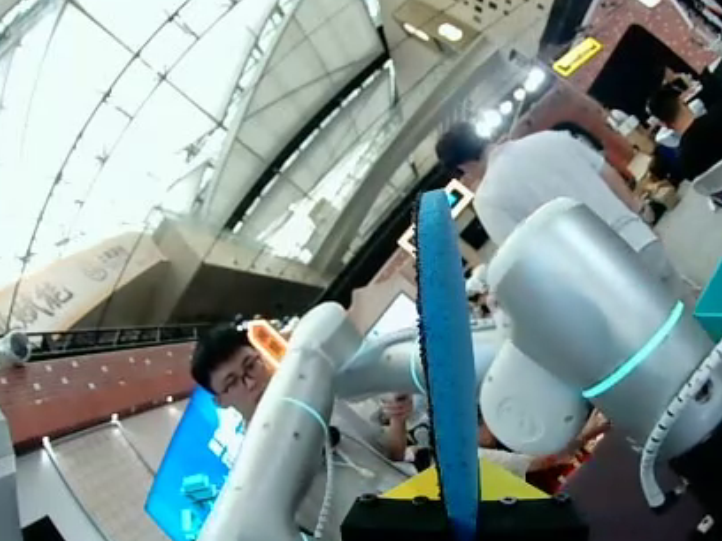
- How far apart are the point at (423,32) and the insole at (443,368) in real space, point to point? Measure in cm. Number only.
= 694.0
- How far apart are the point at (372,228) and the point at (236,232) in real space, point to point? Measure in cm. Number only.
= 281.7
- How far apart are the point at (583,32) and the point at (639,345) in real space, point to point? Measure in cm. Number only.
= 663.0
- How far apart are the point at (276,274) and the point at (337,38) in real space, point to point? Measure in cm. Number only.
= 406.0
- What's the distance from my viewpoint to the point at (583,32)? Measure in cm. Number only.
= 438.8
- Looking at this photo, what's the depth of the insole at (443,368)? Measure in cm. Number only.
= 8.0
